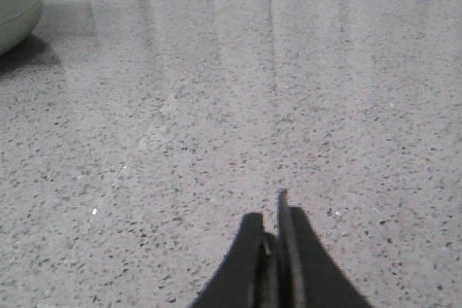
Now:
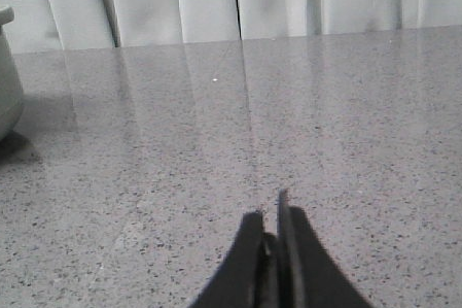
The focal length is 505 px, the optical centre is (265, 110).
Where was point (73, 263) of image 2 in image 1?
[96, 161]
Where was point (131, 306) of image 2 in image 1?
[155, 204]
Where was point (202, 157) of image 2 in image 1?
[226, 66]
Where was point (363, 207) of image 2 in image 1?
[395, 120]
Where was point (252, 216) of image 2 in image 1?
on the gripper
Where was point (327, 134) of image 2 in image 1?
[358, 48]
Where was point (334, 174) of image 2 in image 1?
[365, 87]
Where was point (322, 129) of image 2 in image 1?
[352, 42]
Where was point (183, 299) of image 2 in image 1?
[208, 199]
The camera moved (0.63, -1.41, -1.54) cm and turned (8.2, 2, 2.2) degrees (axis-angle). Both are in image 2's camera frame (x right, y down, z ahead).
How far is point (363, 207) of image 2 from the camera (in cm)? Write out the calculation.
Same point in image 1: (395, 120)
Lens distortion: small
With the camera's turn undone = (395, 120) rotated by (-8.2, -2, -2.2) degrees = (380, 188)
Disparity in y = 188 - 207 = -19 px
Pixels from centre = 188 - 110 = 78 px
Depth = (focal length * move down - pixels from centre * move ahead) / disparity = (505 * (-1.41) - 78 * (-1.54)) / (-19) = (-712.05 - (-120.12)) / (-19) = -591.93 / (-19) = 31.2 cm
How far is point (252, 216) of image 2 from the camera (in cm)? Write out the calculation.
Same point in image 1: it moves with the camera, so can't triangulate
Depth: about 10.9 cm
